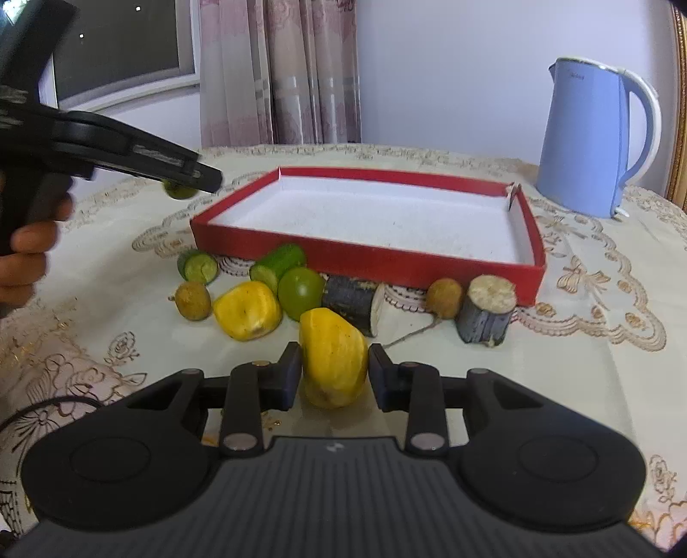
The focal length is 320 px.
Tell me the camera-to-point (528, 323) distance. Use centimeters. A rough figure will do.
about 20cm
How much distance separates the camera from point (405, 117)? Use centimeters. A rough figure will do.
about 123cm
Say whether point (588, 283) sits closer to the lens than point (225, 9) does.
yes
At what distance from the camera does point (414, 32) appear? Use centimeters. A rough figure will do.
about 100cm
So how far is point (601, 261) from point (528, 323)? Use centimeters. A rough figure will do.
about 16cm
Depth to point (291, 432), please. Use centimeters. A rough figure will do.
about 15cm
